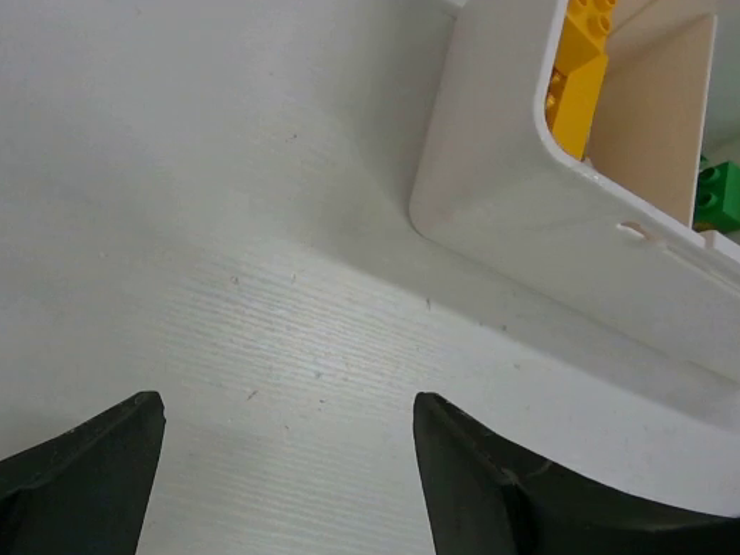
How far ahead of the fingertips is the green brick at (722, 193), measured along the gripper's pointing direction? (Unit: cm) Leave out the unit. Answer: 15.7
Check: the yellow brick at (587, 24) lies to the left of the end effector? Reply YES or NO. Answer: NO
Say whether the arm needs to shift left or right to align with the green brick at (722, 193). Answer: right
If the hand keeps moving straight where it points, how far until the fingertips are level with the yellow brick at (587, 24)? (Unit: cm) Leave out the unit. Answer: 17.1
